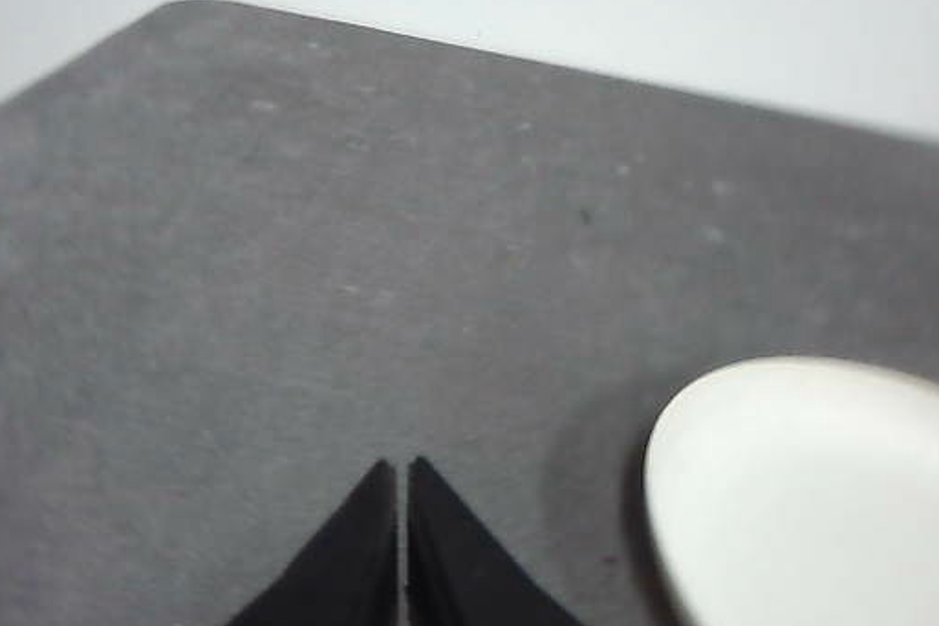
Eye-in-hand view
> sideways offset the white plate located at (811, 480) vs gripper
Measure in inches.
From here, 6 inches right.
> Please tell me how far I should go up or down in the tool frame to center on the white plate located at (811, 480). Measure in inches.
You'd move 4 inches down.
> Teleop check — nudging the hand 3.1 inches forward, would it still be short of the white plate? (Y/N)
Y
